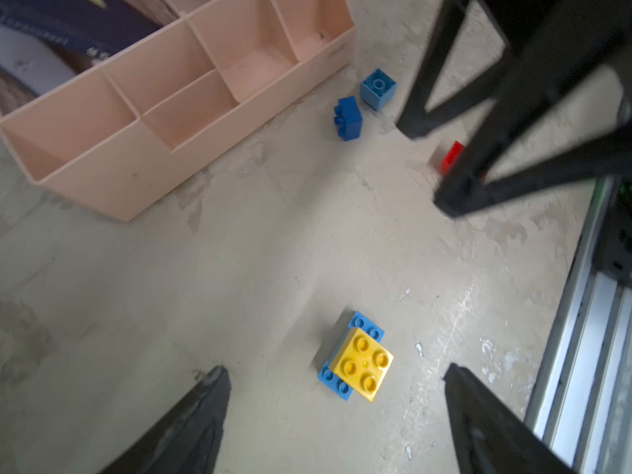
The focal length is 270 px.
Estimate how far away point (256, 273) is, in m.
0.262
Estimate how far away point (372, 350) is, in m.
0.178
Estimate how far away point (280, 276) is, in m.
0.263
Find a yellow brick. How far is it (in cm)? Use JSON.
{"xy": [362, 362], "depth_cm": 17.5}
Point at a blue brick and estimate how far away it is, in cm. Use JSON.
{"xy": [377, 87], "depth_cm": 31.3}
